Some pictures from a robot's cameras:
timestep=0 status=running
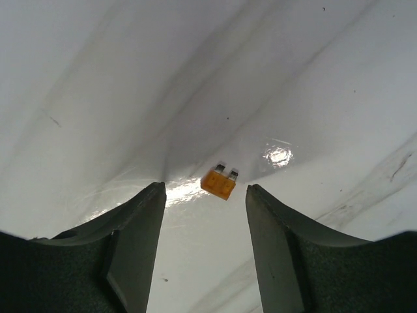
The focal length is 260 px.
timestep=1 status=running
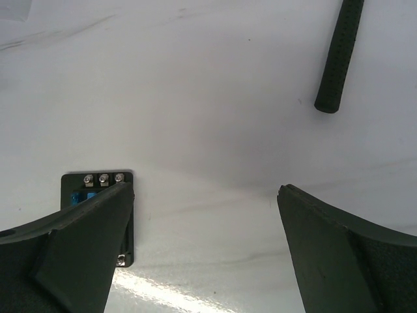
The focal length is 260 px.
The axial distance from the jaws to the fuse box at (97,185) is 0.049 meters.
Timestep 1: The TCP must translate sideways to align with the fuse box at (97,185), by 0.098 meters left.
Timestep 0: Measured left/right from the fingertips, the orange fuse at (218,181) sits 0.011 meters right.
